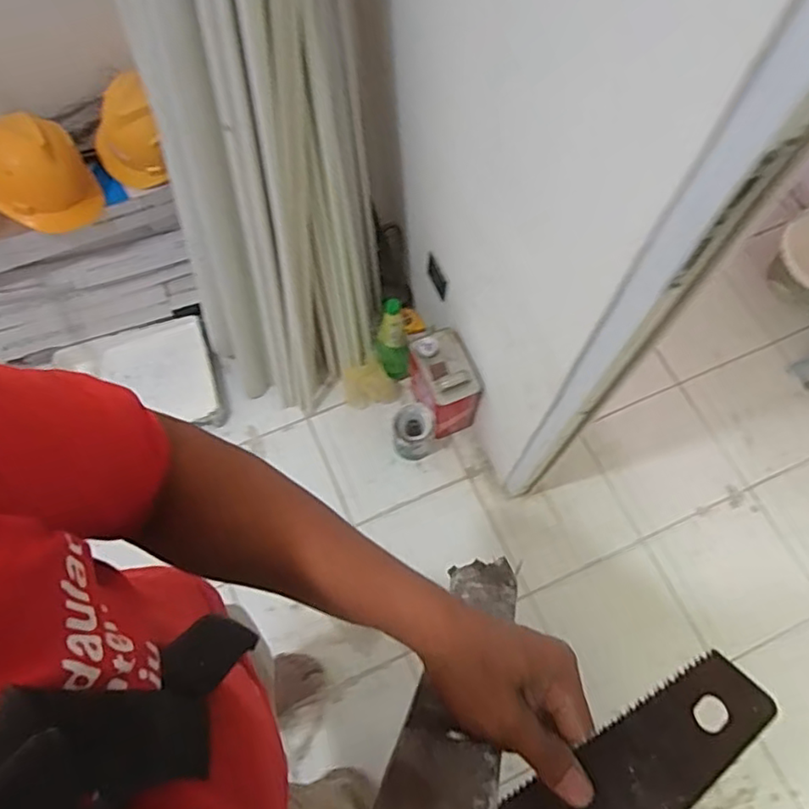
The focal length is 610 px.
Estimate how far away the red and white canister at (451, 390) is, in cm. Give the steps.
Edge pixels: (424, 333), (467, 428)
Physical size ≈ 25.0 cm
Size in the image = √((467 - 424)² + (428 - 333)²) = 104 px
Depth = focal length × physical size / size in the image = 610 × 25.0 / 104 = 146.6 cm
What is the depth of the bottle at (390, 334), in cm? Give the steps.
Edge pixels: (386, 300), (398, 381)
Physical size ≈ 19.8 cm
Size in the image = √((398 - 386)² + (381 - 300)²) = 82 px
Depth = focal length × physical size / size in the image = 610 × 19.8 / 82 = 147.3 cm
